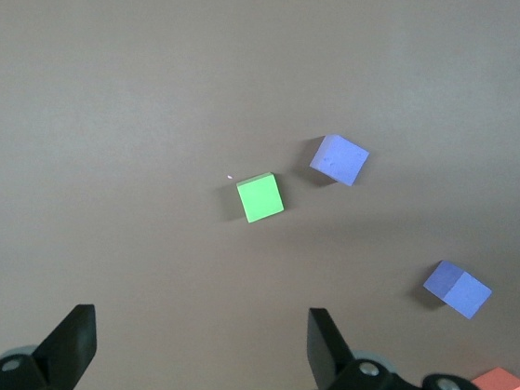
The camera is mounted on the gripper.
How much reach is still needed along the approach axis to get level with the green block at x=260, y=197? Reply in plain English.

40.1 cm along the approach axis.

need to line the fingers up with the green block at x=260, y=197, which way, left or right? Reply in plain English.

Confirmed: right.

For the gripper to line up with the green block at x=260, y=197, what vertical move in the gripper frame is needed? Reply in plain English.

You need 1.5 cm up.

